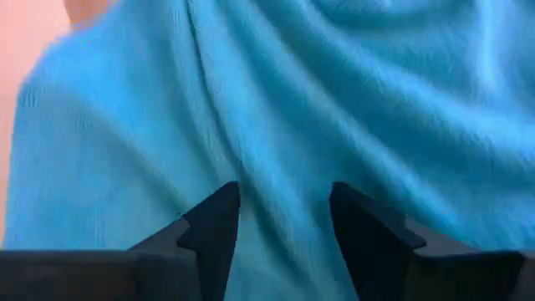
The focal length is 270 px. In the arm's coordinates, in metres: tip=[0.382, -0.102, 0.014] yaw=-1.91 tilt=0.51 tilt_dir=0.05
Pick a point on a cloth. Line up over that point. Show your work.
Cloth: at (284, 167)
Going straight down, the gripper lands at: (292, 196)
Offset right in the image: about -0.004 m
Offset up in the image: about 0.011 m
Image right, in the arm's axes = (cos(yaw), sin(yaw)) = (cos(-1.91), sin(-1.91)) = (-0.333, -0.943)
Image up, in the arm's axes = (-sin(yaw), cos(yaw)) = (0.943, -0.333)
Move = offset right * image right + offset up * image up = -0.004 * (-0.333, -0.943) + 0.011 * (0.943, -0.333) = (0.012, 0.000) m
Goal = tip + move = (0.382, -0.102) + (0.012, 0.000) = (0.394, -0.102) m
Length of the move = sqrt(0.012^2 + 0.000^2) = 0.012 m
Lined up to begin with (within 0.02 m)? 0.012 < 0.02, so yes
